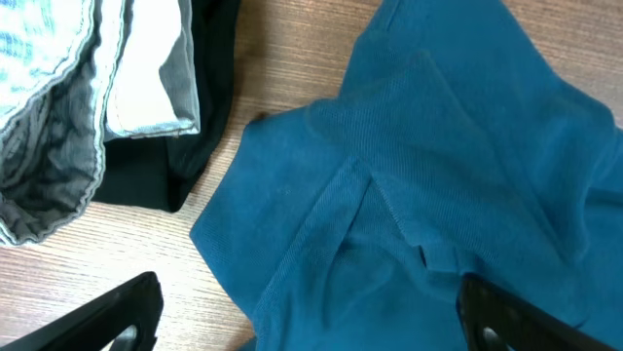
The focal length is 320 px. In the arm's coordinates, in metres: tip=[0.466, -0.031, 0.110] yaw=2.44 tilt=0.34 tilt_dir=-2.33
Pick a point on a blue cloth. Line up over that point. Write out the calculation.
Blue cloth: at (440, 175)
Spot straight below the gripper: (307, 213)
Error right in the image ≈ 0.077 m
Error up in the image ≈ 0.024 m
Image right, in the arm's axes = (cos(yaw), sin(yaw)) = (cos(2.44), sin(2.44)) = (-0.764, 0.645)
Image up, in the arm's axes = (-sin(yaw), cos(yaw)) = (-0.645, -0.764)
Move = error right × image right + error up × image up = 0.077 × (-0.764, 0.645) + 0.024 × (-0.645, -0.764) = (-0.074, 0.031) m
Goal = tip + move = (0.466, -0.031) + (-0.074, 0.031) = (0.392, 0.000) m
Distance to move = √((-0.074)² + 0.031²) = 0.080 m
Lined up before the move (within 0.02 m)? 0.080 ≥ 0.02, so no
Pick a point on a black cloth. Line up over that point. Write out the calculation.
Black cloth: at (154, 165)
Spot straight below the gripper: (307, 213)
Error right in the image ≈ -0.085 m
Error up in the image ≈ 0.030 m
Image right, in the arm's axes = (cos(yaw), sin(yaw)) = (cos(2.44), sin(2.44)) = (-0.764, 0.645)
Image up, in the arm's axes = (-sin(yaw), cos(yaw)) = (-0.645, -0.764)
Move = error right × image right + error up × image up = -0.085 × (-0.764, 0.645) + 0.030 × (-0.645, -0.764) = (0.046, -0.078) m
Goal = tip + move = (0.466, -0.031) + (0.046, -0.078) = (0.512, -0.109) m
Distance to move = √(0.046² + (-0.078)²) = 0.091 m
Lined up before the move (within 0.02 m)? 0.091 ≥ 0.02, so no
